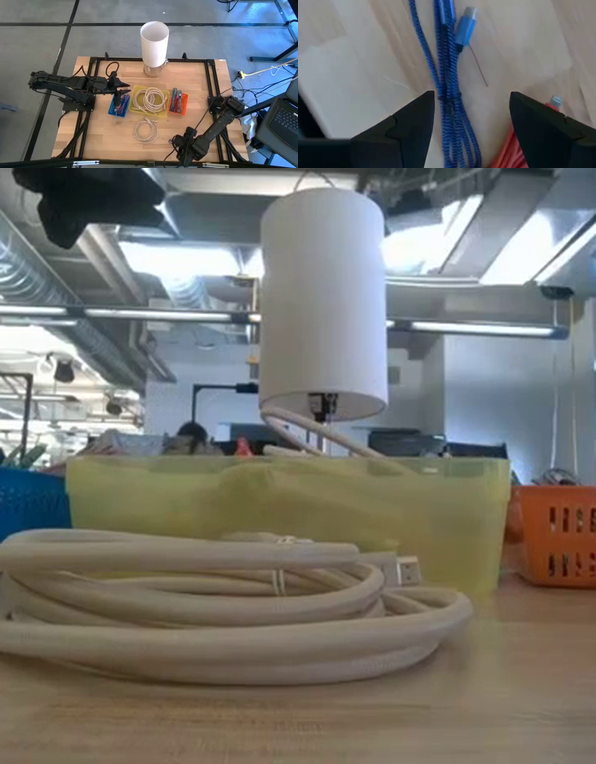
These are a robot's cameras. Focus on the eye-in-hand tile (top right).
<question>Is 10cm more than the distance from the fingertips to the light-blue plug seen at (464, 23)?
(a) Yes
(b) No</question>
<answer>a</answer>
